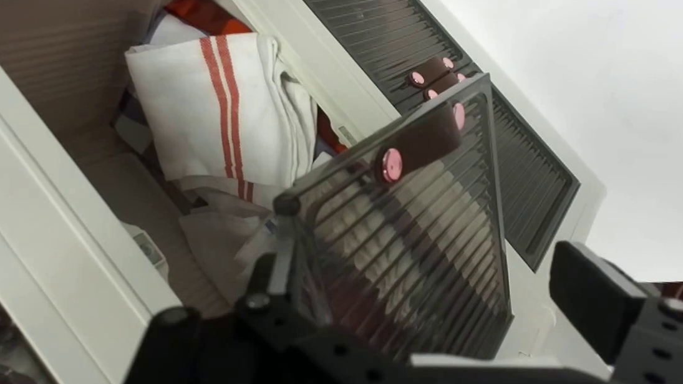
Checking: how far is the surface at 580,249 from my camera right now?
0.146 m

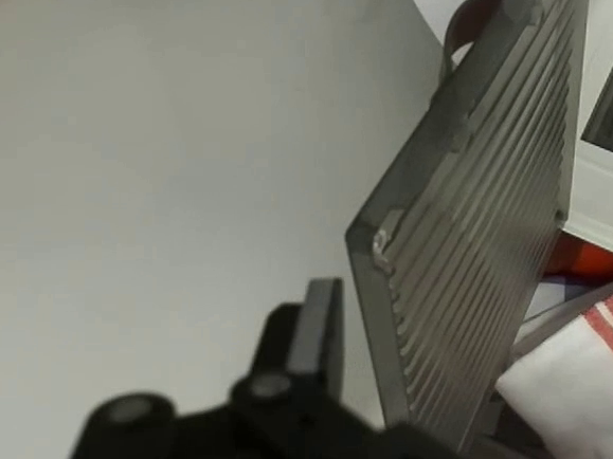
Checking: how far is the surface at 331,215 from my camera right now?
0.828 m

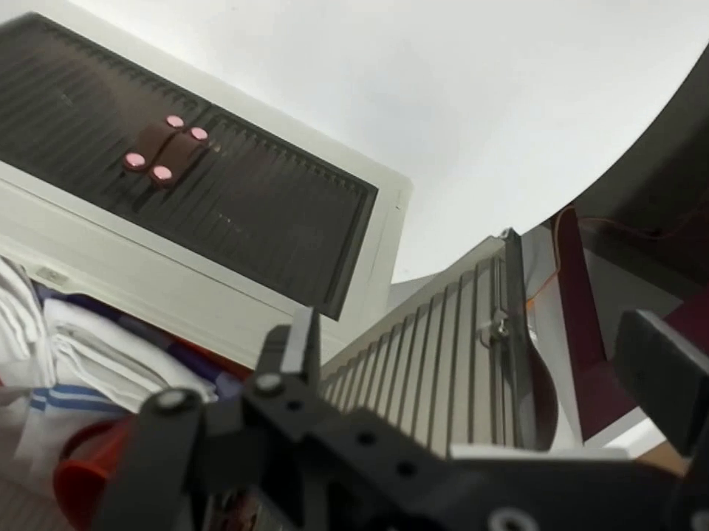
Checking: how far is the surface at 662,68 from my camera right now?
0.491 m

